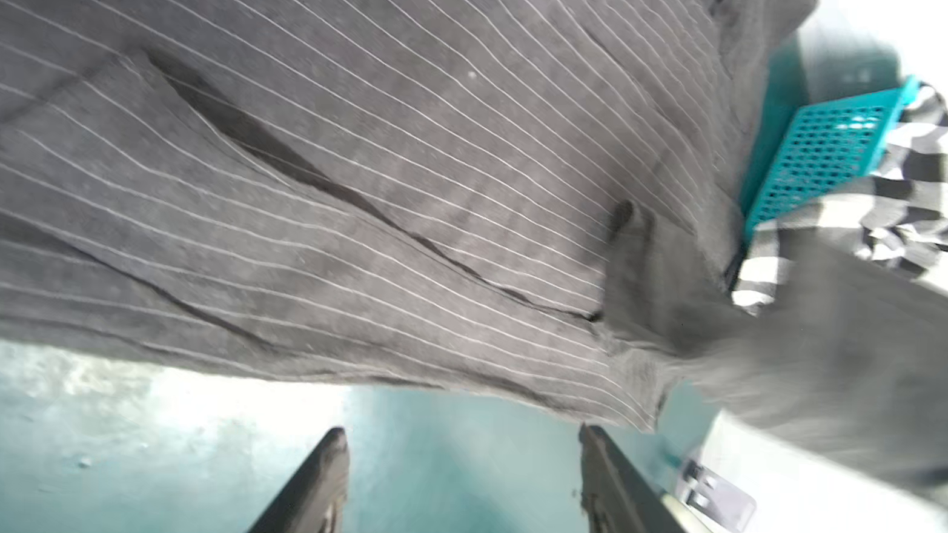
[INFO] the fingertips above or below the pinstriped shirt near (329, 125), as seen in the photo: below
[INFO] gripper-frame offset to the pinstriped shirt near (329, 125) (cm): left by 6, up by 4, forward by 12
